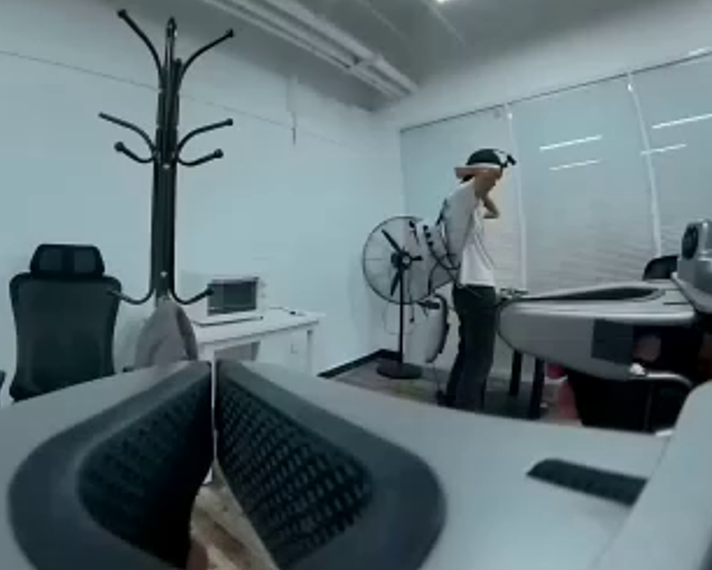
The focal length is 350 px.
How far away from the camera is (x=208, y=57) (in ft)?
6.957

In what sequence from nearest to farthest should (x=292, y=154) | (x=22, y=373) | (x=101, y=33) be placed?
(x=22, y=373) → (x=101, y=33) → (x=292, y=154)

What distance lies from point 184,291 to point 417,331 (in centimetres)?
268.1

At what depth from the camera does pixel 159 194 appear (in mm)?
698

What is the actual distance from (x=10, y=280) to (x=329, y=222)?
106.56 inches

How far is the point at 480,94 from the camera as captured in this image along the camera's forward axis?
3.599 m

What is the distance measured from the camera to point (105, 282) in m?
1.450

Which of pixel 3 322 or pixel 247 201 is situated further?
pixel 247 201

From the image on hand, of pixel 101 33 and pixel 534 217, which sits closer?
pixel 101 33

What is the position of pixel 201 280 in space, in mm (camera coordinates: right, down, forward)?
(-790, 0, 1742)

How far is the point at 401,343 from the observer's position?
396.5 cm

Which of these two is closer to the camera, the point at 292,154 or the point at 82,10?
the point at 82,10

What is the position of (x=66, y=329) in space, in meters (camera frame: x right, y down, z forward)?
(-1.303, 0.291, 1.309)

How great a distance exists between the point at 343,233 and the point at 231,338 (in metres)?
2.090

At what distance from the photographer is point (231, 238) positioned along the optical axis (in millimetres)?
2442

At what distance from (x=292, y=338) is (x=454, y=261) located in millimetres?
1437

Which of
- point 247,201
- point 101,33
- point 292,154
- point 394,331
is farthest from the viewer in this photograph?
point 394,331

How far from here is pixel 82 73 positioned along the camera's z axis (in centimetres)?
134.8

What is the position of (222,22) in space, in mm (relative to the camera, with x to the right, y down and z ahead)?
(-945, -2131, 2204)

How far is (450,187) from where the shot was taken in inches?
153.15

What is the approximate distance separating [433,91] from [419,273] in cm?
204.8

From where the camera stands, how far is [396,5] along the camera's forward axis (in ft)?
10.877

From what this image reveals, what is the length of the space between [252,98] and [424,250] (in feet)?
5.840
